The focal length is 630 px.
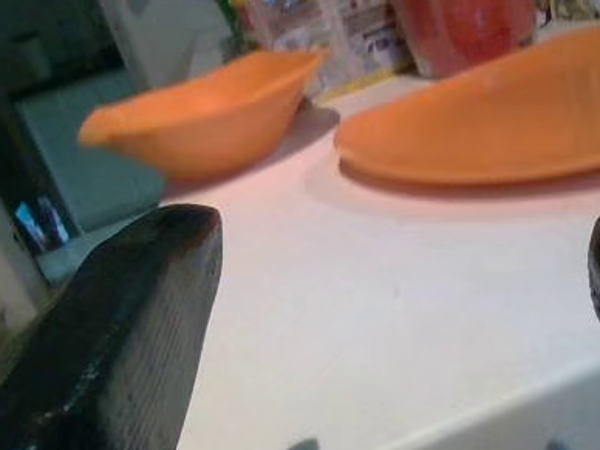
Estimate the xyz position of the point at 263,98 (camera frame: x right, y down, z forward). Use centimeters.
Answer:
(-2.3, -8.1, 40.0)

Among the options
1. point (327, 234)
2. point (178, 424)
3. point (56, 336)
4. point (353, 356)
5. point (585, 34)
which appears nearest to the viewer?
point (56, 336)

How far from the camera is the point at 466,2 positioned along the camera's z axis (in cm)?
45.9

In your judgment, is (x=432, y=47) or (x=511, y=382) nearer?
(x=511, y=382)

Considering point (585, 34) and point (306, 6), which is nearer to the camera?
point (585, 34)

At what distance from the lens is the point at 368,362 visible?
8.11 inches

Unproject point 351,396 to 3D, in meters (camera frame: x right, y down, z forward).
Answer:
(0.016, 0.052, 0.195)

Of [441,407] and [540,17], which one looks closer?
[441,407]

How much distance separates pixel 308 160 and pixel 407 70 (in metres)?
0.206

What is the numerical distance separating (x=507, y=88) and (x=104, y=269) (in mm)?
392

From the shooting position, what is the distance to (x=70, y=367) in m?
0.064

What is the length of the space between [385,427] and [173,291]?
0.115 m

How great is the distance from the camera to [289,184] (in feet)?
1.283

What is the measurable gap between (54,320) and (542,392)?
141 millimetres

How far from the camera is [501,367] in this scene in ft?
0.599

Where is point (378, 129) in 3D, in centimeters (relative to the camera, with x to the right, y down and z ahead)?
(5.0, -6.1, 39.5)

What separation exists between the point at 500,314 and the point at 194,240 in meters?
0.143

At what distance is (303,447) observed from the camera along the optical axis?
7.21 inches

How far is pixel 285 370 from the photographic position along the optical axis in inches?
8.60

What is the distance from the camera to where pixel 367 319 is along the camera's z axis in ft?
0.747

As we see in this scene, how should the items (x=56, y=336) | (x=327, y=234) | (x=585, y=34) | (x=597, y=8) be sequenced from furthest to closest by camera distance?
(x=597, y=8) > (x=585, y=34) > (x=327, y=234) > (x=56, y=336)

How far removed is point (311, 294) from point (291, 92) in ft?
0.660

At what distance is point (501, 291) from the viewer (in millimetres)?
215
